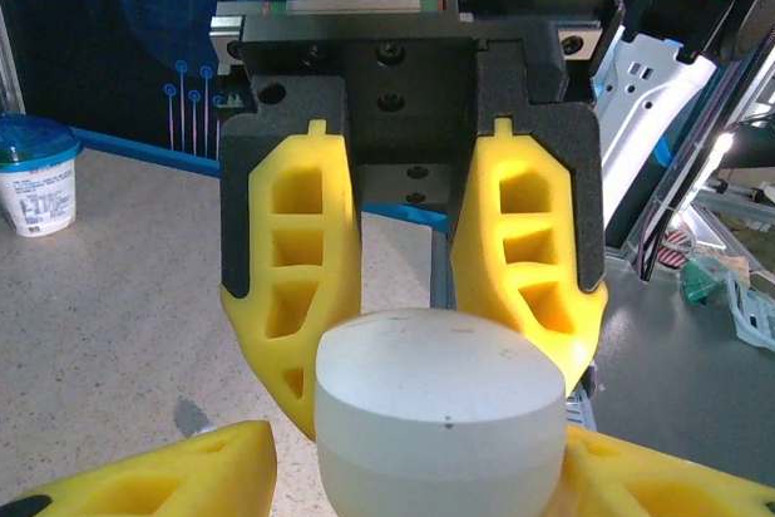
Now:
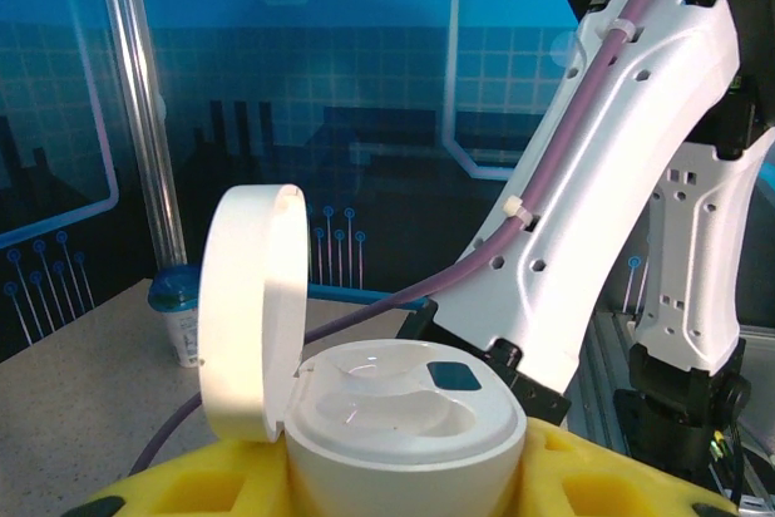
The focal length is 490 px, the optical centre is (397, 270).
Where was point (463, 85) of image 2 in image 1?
out of view
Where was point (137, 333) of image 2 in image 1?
out of view
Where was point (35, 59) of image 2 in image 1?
out of view
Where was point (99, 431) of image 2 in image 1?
out of view
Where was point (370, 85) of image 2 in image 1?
out of view
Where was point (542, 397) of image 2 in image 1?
moved
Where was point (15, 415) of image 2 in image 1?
out of view
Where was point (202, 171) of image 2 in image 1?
out of view
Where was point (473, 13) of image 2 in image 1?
out of view
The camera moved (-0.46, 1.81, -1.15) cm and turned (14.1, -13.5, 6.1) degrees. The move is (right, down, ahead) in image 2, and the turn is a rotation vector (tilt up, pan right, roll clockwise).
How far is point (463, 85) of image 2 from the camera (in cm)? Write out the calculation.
In image 1: out of view, so can't triangulate
Estimated depth ≈ 68.6 cm
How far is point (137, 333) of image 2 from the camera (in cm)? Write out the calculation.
In image 1: out of view, so can't triangulate
Estimated depth ≈ 69.4 cm
